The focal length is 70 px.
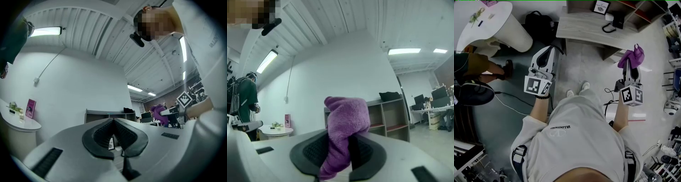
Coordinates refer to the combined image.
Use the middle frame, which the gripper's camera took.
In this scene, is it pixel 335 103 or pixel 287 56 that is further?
pixel 287 56

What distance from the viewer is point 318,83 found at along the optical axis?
1062mm

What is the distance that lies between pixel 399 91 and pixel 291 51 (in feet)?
8.110

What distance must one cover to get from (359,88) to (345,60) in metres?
0.515

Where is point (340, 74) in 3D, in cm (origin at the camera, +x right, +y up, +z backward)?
(0.0, 24.4, -99.3)

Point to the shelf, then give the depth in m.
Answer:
[393, 114], 0.634 m

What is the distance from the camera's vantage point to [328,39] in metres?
1.388

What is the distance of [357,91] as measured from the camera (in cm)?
84.8

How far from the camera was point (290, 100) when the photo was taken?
3.797ft

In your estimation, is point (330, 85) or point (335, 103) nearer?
point (335, 103)

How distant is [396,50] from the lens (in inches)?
50.13

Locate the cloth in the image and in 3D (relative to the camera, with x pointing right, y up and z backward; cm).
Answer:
[344,130], at (0.5, -4.9, -7.7)

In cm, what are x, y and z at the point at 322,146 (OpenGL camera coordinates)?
(-2.4, -7.6, -7.5)

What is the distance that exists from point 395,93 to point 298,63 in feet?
6.148

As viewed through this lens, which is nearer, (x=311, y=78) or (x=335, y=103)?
(x=335, y=103)

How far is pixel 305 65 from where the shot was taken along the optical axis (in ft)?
4.305

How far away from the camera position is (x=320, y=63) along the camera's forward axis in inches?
46.55

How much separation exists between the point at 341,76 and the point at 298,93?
0.853 meters

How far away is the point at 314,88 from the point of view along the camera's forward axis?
105.3 centimetres
